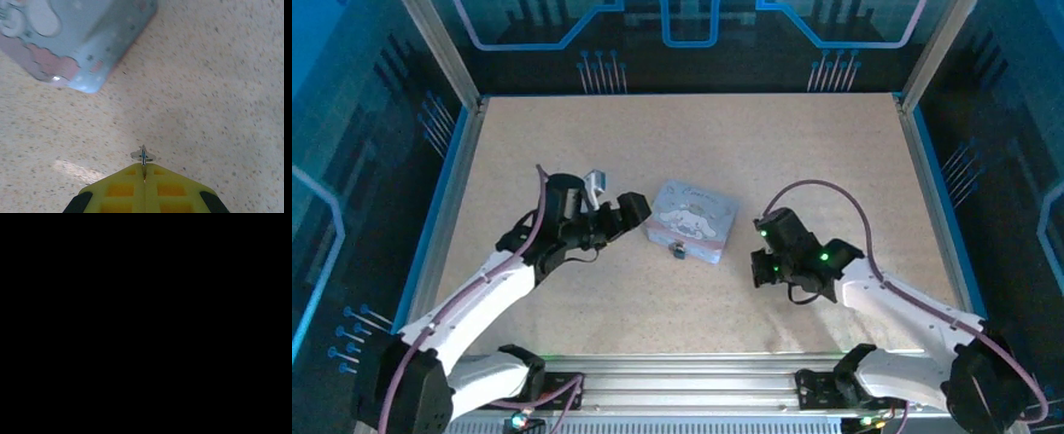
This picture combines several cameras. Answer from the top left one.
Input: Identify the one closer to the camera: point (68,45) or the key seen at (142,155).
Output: key seen at (142,155)
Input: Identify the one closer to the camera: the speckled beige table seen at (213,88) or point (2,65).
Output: speckled beige table seen at (213,88)
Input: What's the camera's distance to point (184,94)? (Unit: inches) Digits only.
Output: 7.0
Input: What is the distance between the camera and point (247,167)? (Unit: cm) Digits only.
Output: 16.4
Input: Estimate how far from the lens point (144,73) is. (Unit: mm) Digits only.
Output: 184
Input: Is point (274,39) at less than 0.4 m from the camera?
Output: Yes.
